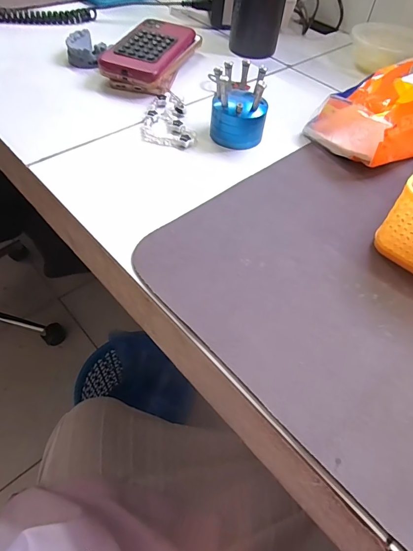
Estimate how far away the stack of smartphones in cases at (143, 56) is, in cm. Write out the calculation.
Endpoints: (168, 22), (121, 89)
Real size ≈ 10.8 cm
Apparent size = √((168 − 121)² + (89 − 22)²) = 82 px
Focal length ≈ 370 px
Depth = focal length × real size ÷ apparent size = 370 × 10.8 ÷ 82 = 48.7 cm
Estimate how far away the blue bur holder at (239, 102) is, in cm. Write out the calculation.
Endpoints: (242, 60), (244, 150)
Real size ≈ 9.4 cm
Apparent size = √((244 − 242)² + (150 − 60)²) = 90 px
Depth = focal length × real size ÷ apparent size = 370 × 9.4 ÷ 90 = 38.6 cm
